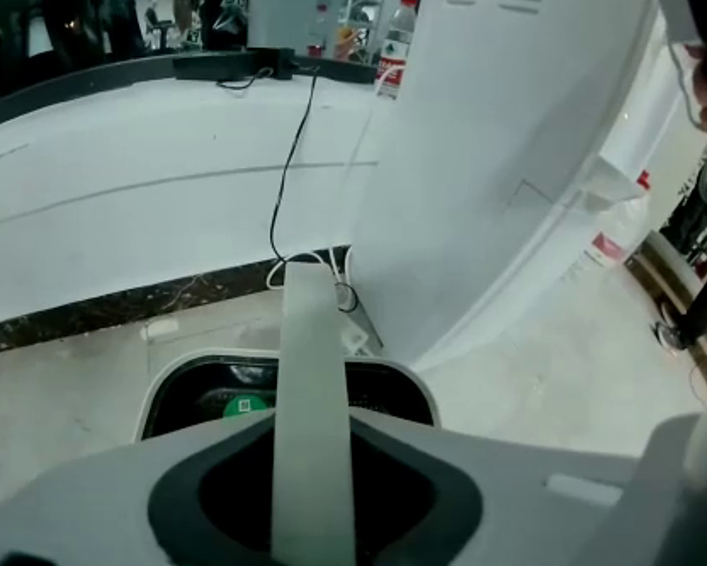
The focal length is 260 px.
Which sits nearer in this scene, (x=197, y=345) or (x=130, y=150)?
(x=130, y=150)

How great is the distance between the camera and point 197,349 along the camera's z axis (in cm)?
42.5

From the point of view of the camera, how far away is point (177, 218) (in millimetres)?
324

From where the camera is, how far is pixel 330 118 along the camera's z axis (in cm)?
33.9

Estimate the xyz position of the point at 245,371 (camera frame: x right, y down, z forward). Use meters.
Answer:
(-0.111, 0.094, 0.244)

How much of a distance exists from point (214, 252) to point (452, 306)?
391mm

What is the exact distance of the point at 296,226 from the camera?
0.460 m

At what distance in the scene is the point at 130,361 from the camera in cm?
36.2

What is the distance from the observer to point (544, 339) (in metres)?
0.682

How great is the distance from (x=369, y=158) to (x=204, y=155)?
0.884ft

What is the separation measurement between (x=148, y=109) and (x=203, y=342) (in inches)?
15.88

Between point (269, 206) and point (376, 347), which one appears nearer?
point (269, 206)

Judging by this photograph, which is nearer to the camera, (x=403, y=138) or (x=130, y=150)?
(x=130, y=150)

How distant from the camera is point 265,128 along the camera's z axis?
0.303 m

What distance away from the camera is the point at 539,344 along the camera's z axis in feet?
2.163

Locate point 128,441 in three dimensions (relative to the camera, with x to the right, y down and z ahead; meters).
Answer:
(-0.361, 0.269, 0.283)

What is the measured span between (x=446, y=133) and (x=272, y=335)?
44.8cm
